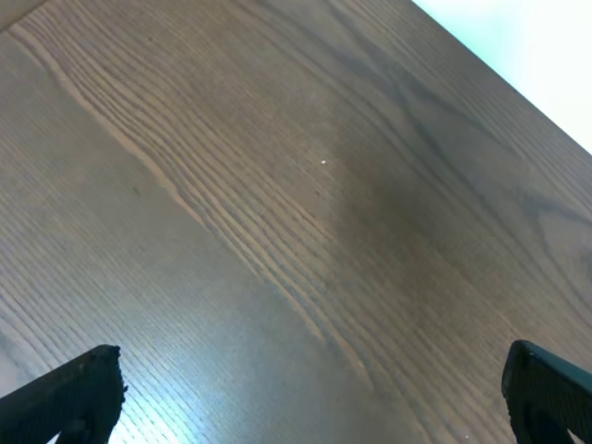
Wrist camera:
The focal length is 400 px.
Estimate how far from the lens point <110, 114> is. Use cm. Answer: 41 centimetres
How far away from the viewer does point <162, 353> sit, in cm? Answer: 36 centimetres
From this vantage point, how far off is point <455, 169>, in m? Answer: 0.43 metres
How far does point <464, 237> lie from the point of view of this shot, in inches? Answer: 16 inches
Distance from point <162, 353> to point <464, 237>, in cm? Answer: 32 centimetres
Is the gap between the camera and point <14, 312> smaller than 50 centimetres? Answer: yes
